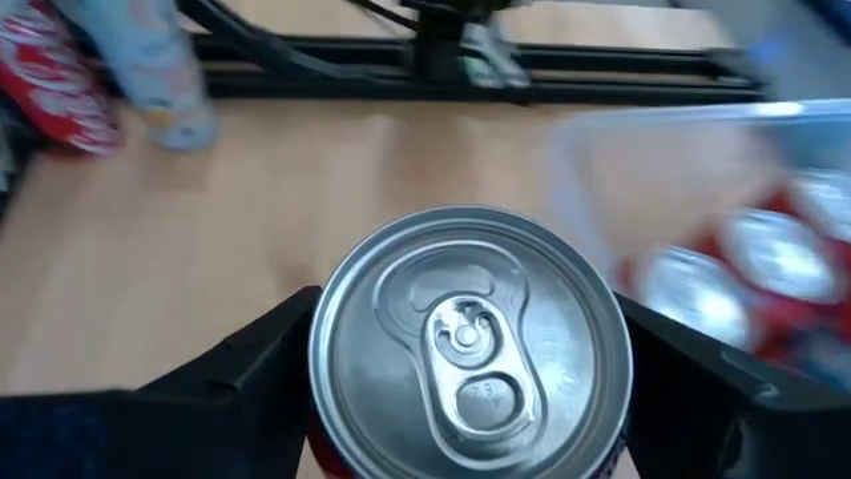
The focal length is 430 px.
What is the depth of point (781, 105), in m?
0.27
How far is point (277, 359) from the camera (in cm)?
7.1
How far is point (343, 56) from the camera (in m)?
0.44
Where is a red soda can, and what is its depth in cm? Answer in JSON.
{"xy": [48, 84], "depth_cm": 29.9}
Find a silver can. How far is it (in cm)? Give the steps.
Location: (471, 353)
Edges: (310, 342), (628, 342)
Size in the image = 628 - 310 = 318 px
Actual size ~ 5.9 cm
Distance = focal length * actual size / size in the image = 430 * 5.9 / 318 = 8.0 cm
